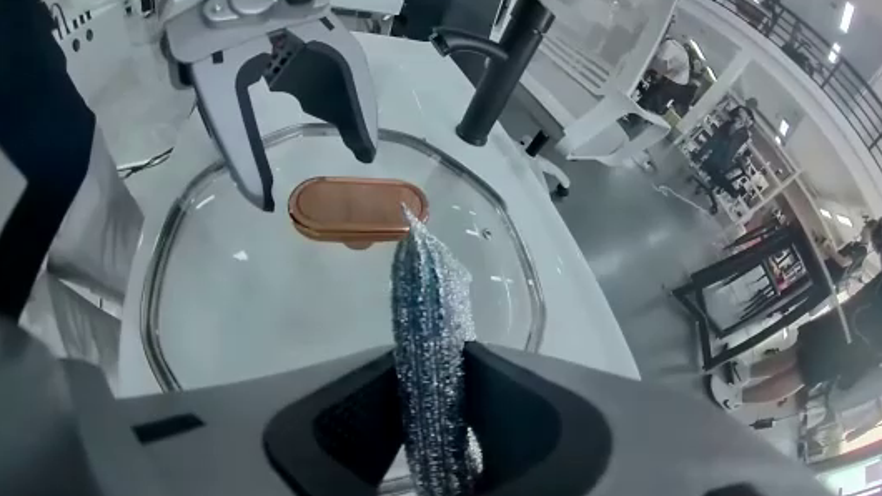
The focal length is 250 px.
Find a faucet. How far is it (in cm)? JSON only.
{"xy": [505, 72], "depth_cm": 24.8}
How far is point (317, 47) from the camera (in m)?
0.138
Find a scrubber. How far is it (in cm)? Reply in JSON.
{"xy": [428, 353], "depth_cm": 7.8}
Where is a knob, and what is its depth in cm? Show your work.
Pixel: (356, 210)
Opposite edges: (288, 213), (428, 213)
Span in pixels = 428 - 288 = 140 px
Actual span: about 7.4 cm
Depth = focal length * actual span / span in pixels = 250 * 7.4 / 140 = 13.2 cm
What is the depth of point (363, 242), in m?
0.125
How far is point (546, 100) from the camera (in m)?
0.657
